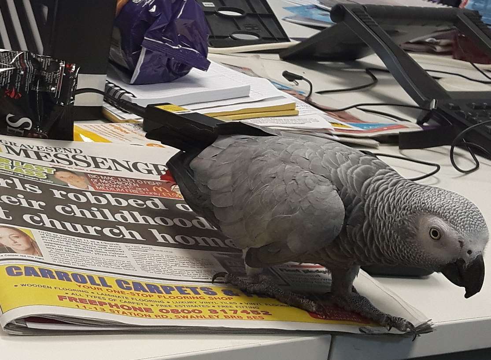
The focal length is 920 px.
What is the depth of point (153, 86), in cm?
108.4
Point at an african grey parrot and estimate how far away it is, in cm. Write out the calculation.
Pixel: (321, 211)
Endpoints: (147, 135), (483, 265)
Size in the image = √((483 - 147)² + (265 - 135)²) = 360 px
True size ≈ 29.0 cm
Distance = focal length × true size / size in the image = 920 × 29.0 / 360 = 74.1 cm
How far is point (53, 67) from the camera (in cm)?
91.3
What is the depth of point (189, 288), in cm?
72.9
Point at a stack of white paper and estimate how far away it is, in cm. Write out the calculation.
Pixel: (186, 87)
Endpoints: (107, 90), (249, 84)
Size in the image = √((249 - 107)² + (90 - 84)²) = 142 px
True size ≈ 16.8 cm
Distance = focal length × true size / size in the image = 920 × 16.8 / 142 = 108.8 cm
